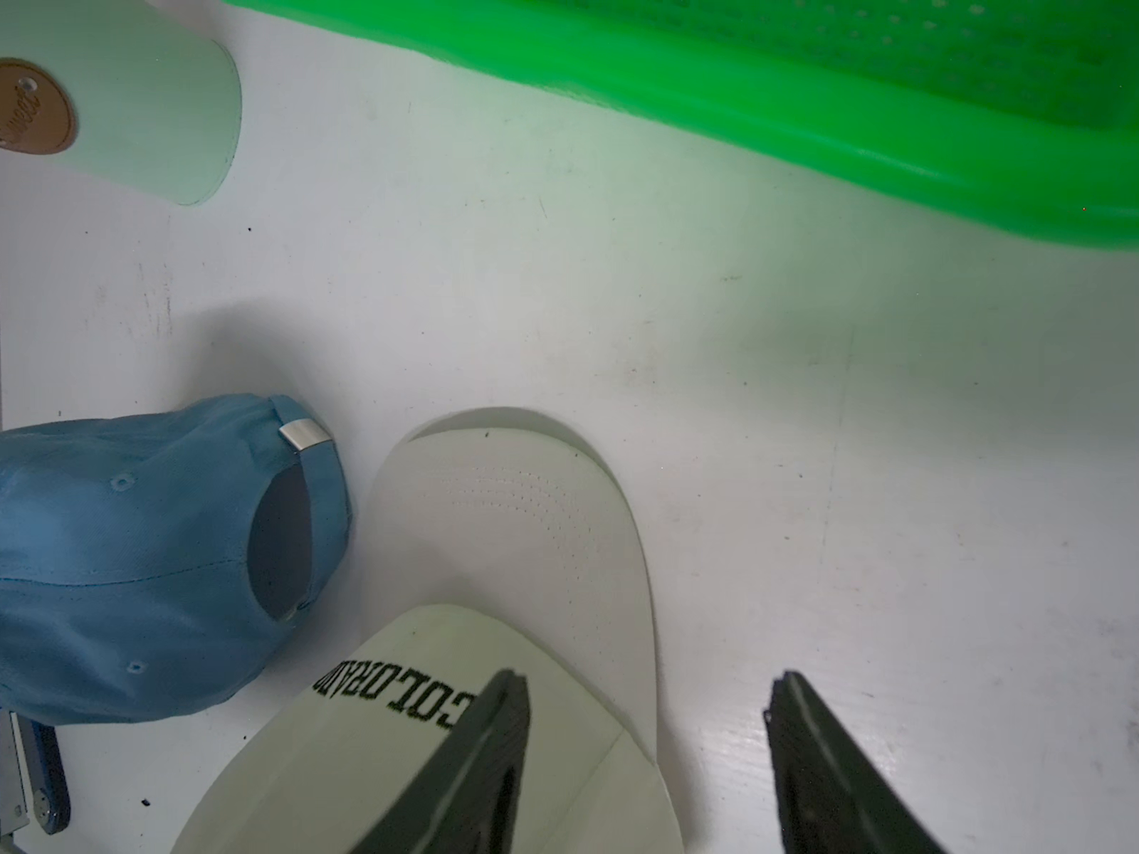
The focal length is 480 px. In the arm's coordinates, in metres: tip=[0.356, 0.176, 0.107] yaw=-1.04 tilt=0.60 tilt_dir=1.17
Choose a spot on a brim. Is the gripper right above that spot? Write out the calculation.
Brim: pixel (528, 532)
Going straight down, the gripper lands at: (740, 562)
Gap right in the image ≈ -0.100 m
Gap up in the image ≈ 0.003 m
Image right, in the arm's axes = (cos(yaw), sin(yaw)) = (cos(-1.04), sin(-1.04)) = (0.506, -0.862)
Image up, in the arm's axes = (-sin(yaw), cos(yaw)) = (0.862, 0.506)
Move = gap right × image right + gap up × image up = -0.100 × (0.506, -0.862) + 0.003 × (0.862, 0.506) = (-0.048, 0.088) m
Goal = tip + move = (0.356, 0.176) + (-0.048, 0.088) = (0.308, 0.264) m
Distance to move = √((-0.048)² + 0.088²) = 0.100 m
Lined up (within 0.02 m)? 0.100 ≥ 0.02, so no
